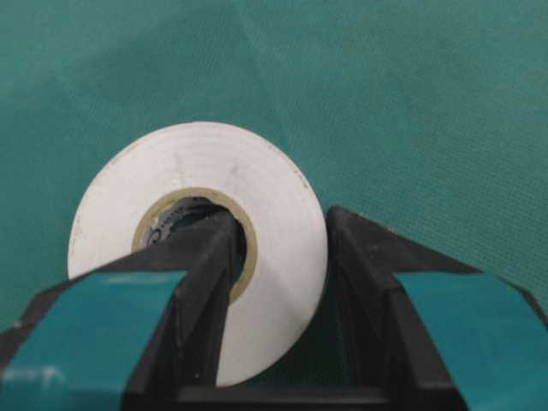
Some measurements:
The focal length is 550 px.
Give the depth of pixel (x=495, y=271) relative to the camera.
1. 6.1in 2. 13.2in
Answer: 1.
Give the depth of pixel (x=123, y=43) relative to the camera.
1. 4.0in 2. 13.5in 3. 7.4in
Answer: 3.
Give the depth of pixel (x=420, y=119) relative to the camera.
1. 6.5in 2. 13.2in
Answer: 1.
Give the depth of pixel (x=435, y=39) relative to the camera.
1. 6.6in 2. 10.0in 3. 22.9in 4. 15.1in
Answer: 1.
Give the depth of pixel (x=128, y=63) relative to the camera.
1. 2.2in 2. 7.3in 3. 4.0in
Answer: 2.
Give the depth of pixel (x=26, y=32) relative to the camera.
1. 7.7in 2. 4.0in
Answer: 1.
